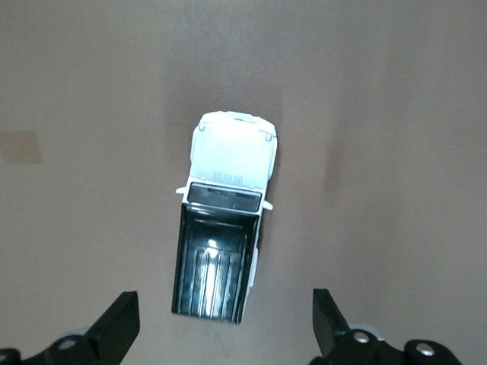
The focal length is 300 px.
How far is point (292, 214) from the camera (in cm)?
20.9
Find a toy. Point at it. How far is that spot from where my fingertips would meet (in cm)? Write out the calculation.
Where the fingertips would meet: at (227, 297), depth ~ 16.4 cm
Toy: at (233, 146), depth ~ 17.3 cm
Ahead = object depth - fingertip depth = 17.3 - 16.4 = 0.9 cm
Right of the fingertips ~ 0.3 cm
Down from the fingertips ~ -8.5 cm
Distance = sqrt(ahead**2 + right**2 + down**2) = sqrt(0.9**2 + 0.3**2 + (-8.5)**2) = 8.6 cm
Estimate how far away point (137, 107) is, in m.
0.20
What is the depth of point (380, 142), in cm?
19.3
